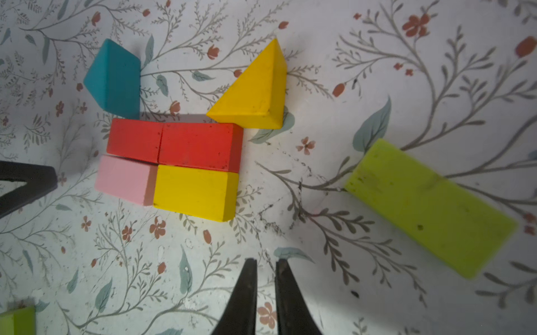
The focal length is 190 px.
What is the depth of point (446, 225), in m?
0.082
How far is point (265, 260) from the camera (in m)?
0.122
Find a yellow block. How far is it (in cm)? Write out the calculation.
Position in the image: (249, 106)
Endpoints: (240, 75), (282, 114)
Size in pixels = √((282 − 240)² + (114 − 75)²) = 57 px
Real size ≈ 3.3 cm
Depth = focal length × real size / size in pixels = 190 × 3.3 / 57 = 11.0 cm
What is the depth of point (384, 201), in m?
0.091
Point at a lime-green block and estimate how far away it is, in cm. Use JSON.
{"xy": [442, 215], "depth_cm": 8.3}
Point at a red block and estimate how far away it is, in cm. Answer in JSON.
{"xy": [202, 145], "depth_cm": 12.9}
